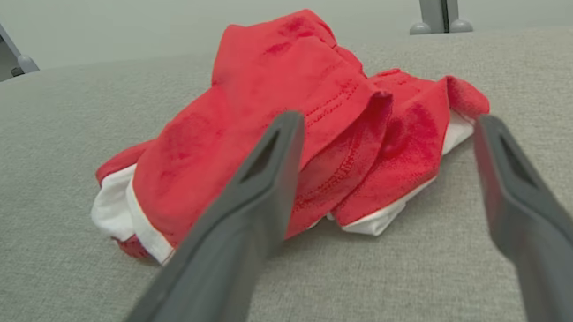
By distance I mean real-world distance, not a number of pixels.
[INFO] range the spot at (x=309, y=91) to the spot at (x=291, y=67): 22 millimetres
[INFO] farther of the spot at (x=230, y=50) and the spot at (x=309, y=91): the spot at (x=230, y=50)
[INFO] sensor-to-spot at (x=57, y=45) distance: 1105 millimetres
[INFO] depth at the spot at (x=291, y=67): 229 millimetres
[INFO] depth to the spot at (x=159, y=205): 221 millimetres
